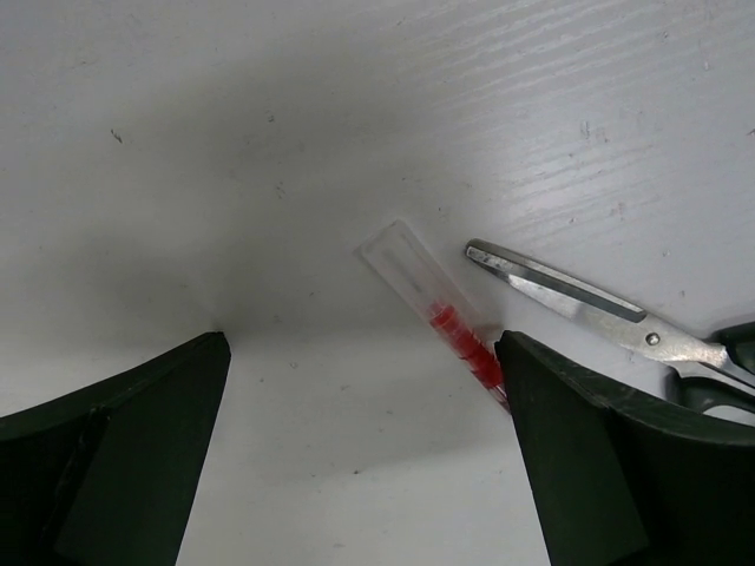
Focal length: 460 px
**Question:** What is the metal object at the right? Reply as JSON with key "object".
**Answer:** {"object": "scissors"}

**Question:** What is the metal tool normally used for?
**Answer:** It is normally used for cutting things such as paper or tape.

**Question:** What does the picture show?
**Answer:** A pair of scissors and a clear tube-like item with red inside lie on a pale surface, with two dark gripper fingers in front.

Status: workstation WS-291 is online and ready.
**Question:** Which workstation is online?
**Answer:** Workstation WS-291 is online.

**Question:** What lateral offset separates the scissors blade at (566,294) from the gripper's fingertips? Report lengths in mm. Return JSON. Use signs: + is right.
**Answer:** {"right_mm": 63}

